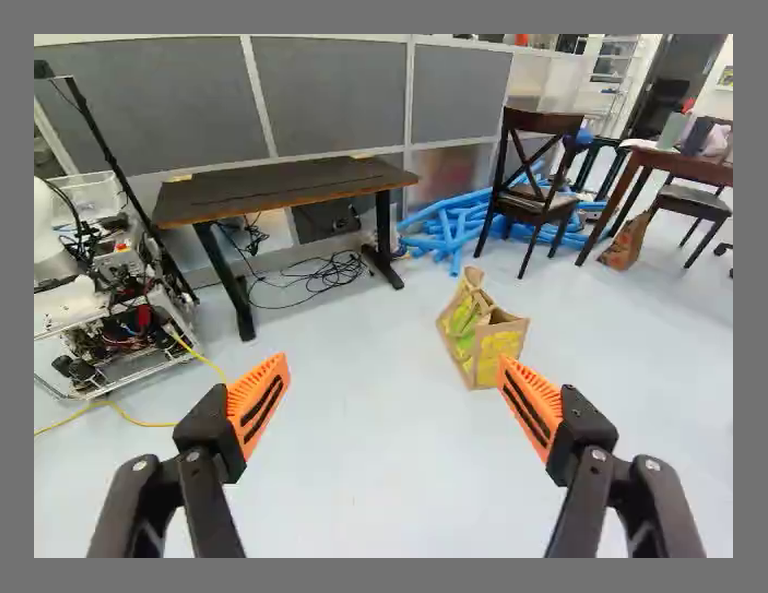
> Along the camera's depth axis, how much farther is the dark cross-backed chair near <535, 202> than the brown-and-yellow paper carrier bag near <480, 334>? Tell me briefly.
It's 54.7 centimetres farther away.
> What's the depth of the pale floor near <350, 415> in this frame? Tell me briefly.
Estimated at 103.9 centimetres.
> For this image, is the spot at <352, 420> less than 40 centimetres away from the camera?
no
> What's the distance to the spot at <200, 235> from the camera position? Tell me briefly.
Looks like 110.1 centimetres.
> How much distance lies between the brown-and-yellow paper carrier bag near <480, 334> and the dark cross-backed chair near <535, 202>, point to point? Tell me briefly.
Approximately 103.6 centimetres.
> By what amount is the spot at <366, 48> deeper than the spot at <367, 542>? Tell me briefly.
by 60.9 centimetres
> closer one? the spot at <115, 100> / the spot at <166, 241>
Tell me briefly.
The spot at <115, 100> is closest.
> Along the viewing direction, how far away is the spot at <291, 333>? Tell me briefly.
Looks like 137.2 centimetres.
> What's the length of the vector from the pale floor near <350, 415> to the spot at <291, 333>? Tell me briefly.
Straight line: 57.1 centimetres.
